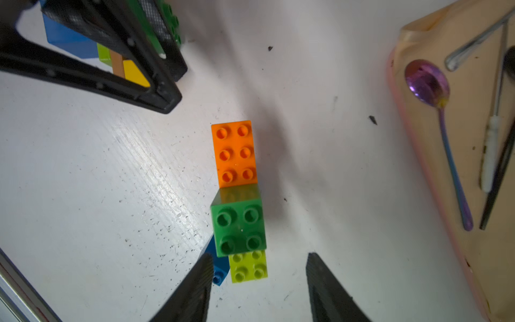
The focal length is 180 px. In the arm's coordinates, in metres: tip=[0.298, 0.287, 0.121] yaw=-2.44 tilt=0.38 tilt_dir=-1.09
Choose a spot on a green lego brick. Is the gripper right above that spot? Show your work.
Green lego brick: pixel (236, 206)
Where the gripper would land: (256, 244)
Error right in the image ≈ -0.013 m
Error up in the image ≈ 0.022 m
Image right, in the arm's axes = (cos(yaw), sin(yaw)) = (cos(-2.44), sin(-2.44)) = (-0.764, -0.645)
Image up, in the arm's axes = (-sin(yaw), cos(yaw)) = (0.645, -0.764)
Move = error right × image right + error up × image up = -0.013 × (-0.764, -0.645) + 0.022 × (0.645, -0.764) = (0.024, -0.008) m
Goal = tip + move = (0.298, 0.287) + (0.024, -0.008) = (0.322, 0.279) m
Length of the move = √(0.024² + (-0.008)²) = 0.025 m
Lined up (within 0.02 m)? 0.025 ≥ 0.02, so no
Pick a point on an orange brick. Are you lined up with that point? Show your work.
Orange brick: pixel (233, 141)
Where the gripper would land: (256, 244)
Error right in the image ≈ -0.016 m
Error up in the image ≈ 0.059 m
Image right, in the arm's axes = (cos(yaw), sin(yaw)) = (cos(-2.44), sin(-2.44)) = (-0.764, -0.645)
Image up, in the arm's axes = (-sin(yaw), cos(yaw)) = (0.645, -0.764)
Move = error right × image right + error up × image up = -0.016 × (-0.764, -0.645) + 0.059 × (0.645, -0.764) = (0.050, -0.035) m
Goal = tip + move = (0.298, 0.287) + (0.050, -0.035) = (0.348, 0.252) m
Length of the move = √(0.050² + (-0.035)²) = 0.061 m
Lined up (within 0.02 m)? 0.061 ≥ 0.02, so no
